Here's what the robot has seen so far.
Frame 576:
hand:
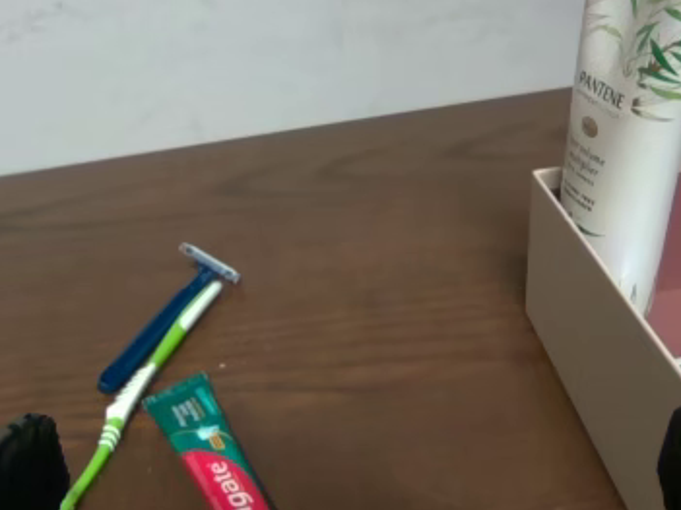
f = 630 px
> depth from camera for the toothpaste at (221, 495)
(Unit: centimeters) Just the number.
26.7
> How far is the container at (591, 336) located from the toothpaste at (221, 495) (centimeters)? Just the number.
17.0
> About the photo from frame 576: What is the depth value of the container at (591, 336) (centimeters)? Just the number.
27.4
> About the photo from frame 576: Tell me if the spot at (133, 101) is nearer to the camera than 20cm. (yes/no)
No.
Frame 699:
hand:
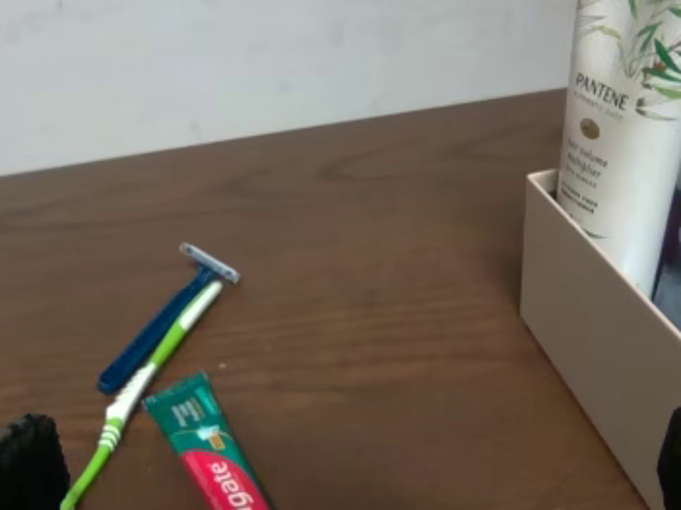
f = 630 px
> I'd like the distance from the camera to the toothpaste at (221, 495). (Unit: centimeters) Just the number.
26.7
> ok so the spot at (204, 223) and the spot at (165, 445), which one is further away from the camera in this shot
spot at (204, 223)
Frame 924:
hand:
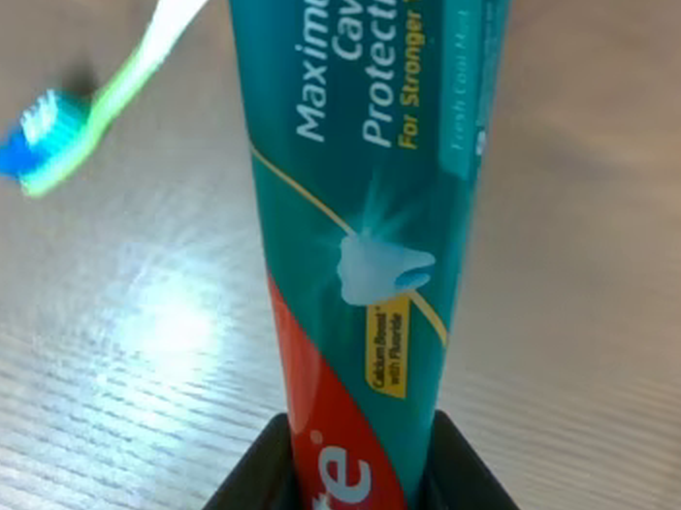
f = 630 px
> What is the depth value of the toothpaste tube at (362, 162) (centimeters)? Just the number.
6.1
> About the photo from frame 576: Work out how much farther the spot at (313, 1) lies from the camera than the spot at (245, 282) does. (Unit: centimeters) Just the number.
12.9
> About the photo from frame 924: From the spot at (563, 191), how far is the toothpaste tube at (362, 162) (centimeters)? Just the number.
15.7
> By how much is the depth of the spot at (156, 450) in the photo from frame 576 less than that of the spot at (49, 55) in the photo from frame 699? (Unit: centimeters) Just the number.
23.1
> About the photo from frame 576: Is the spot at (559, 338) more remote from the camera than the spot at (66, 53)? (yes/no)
No.
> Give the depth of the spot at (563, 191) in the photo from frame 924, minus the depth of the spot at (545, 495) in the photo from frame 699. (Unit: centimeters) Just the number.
-7.0
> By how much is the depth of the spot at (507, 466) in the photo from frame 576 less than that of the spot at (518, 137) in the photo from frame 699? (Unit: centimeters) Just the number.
26.7
